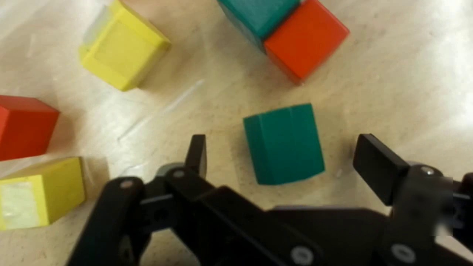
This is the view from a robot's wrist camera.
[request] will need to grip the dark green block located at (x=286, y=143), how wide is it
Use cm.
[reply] Around 4.1 centimetres, I'd say.
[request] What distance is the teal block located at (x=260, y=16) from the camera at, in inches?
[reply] Maybe 5.0 inches.
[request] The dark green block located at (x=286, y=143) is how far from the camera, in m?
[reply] Looks like 0.151 metres.
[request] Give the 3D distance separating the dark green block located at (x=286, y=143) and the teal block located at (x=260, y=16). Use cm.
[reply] About 6.7 centimetres.
